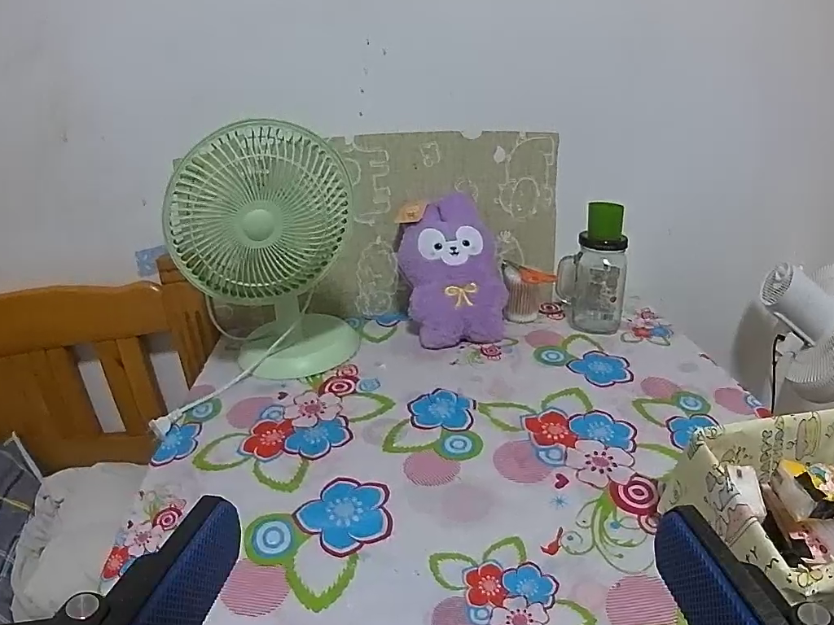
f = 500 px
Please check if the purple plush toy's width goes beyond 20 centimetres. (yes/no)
no

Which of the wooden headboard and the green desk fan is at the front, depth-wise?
the green desk fan

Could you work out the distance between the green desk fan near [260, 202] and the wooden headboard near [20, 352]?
63.2 centimetres

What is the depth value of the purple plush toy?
67.7 centimetres

